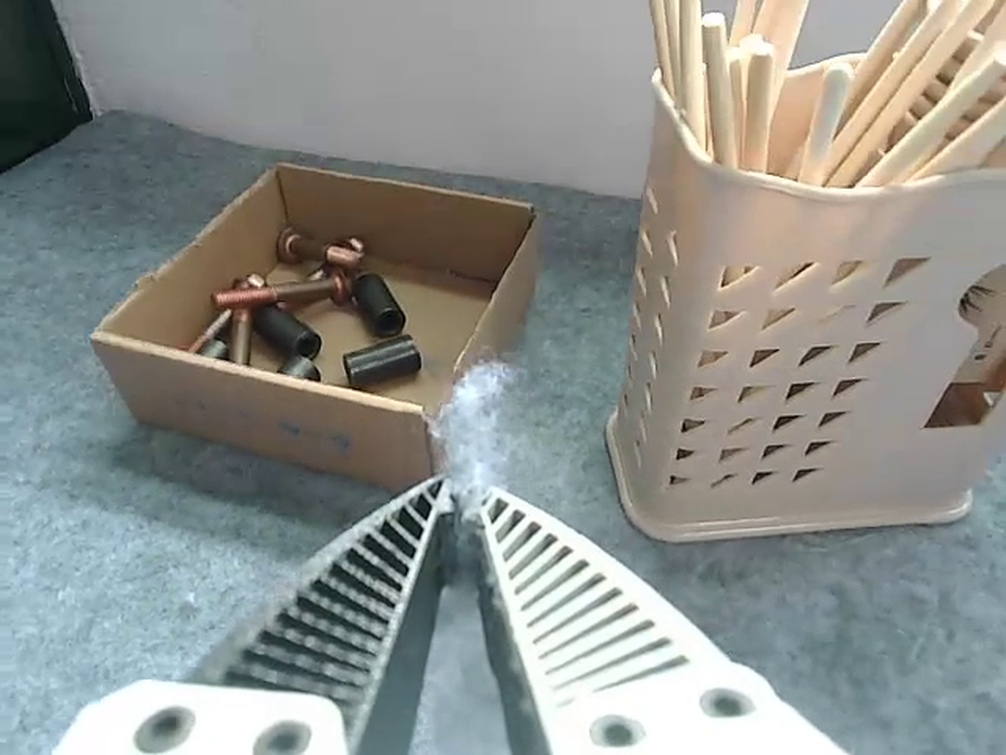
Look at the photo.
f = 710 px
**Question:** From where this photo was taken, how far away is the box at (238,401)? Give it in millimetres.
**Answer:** 290 mm, roughly.

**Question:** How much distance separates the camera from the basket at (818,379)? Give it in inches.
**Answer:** Depth: 8.8 in.

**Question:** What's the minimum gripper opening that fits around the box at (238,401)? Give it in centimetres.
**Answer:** About 16.1 cm.

